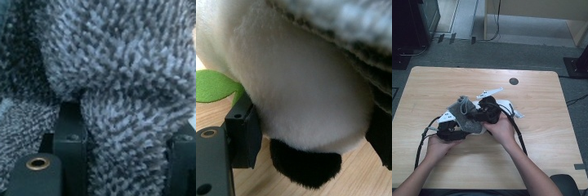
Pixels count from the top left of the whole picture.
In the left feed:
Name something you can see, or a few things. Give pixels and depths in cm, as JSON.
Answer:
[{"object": "grey terry cloth", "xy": [110, 63], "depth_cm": 7.2}]

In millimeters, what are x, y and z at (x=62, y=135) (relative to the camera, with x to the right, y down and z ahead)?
(-10, 10, 76)

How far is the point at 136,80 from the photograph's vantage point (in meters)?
0.071

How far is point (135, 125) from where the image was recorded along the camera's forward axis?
0.073 m

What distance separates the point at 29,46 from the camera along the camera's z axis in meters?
0.080

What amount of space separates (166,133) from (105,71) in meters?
0.023

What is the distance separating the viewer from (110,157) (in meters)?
0.075

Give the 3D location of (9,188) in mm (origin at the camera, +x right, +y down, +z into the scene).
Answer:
(-19, 20, 61)

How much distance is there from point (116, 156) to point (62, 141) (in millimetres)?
15

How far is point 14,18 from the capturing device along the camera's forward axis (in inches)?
2.91

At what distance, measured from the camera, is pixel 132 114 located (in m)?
0.074

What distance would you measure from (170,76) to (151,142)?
0.058 ft

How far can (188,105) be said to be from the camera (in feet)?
0.244

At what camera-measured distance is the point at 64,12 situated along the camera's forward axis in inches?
2.78
